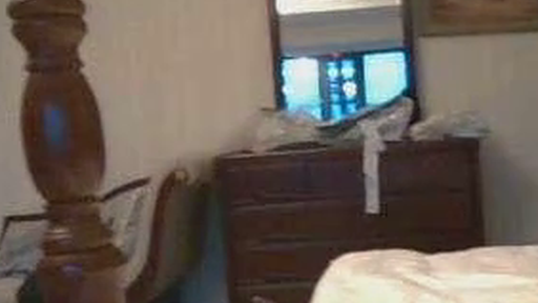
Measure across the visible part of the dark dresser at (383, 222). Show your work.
True size ≈ 114.5 cm
Edge pixels: (226, 240), (482, 212)
Apparent size = √((482 − 226)² + (240 − 212)²) = 258 px
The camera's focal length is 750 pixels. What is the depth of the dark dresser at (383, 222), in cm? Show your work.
Depth = focal length × true size / apparent size = 750 × 114.5 / 258 = 332.8 cm
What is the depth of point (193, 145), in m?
3.835
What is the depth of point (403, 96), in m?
3.757
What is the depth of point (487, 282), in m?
1.505
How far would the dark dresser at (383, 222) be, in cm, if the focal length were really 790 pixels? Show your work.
Depth = focal length × true size / apparent size = 790 × 114.5 / 258 = 350.6 cm
